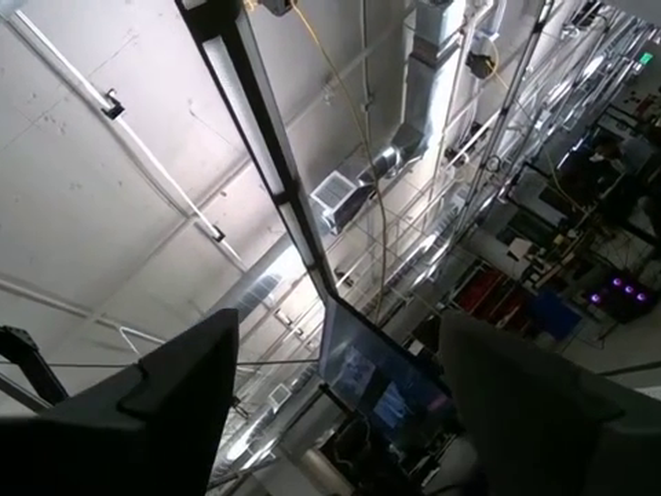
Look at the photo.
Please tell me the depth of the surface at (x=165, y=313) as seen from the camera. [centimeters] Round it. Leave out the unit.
366
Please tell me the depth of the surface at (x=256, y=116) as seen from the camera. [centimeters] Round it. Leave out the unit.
187
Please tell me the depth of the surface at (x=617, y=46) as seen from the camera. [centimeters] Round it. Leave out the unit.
562
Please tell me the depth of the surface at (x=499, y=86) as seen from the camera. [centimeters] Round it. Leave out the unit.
524
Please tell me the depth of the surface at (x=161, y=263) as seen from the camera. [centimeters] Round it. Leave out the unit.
324
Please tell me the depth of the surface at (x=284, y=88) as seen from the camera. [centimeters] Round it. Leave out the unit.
306
